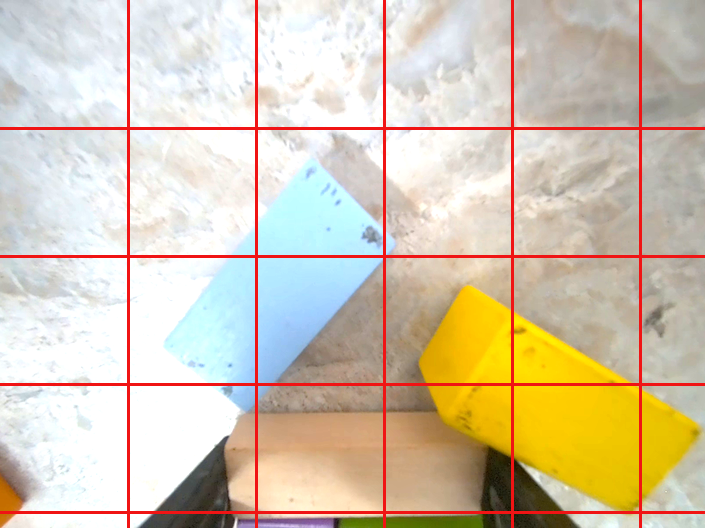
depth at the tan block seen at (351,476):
8cm
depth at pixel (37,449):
10cm
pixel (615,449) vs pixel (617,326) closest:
pixel (615,449)
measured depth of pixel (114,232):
9cm
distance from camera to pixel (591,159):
9cm
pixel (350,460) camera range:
8cm
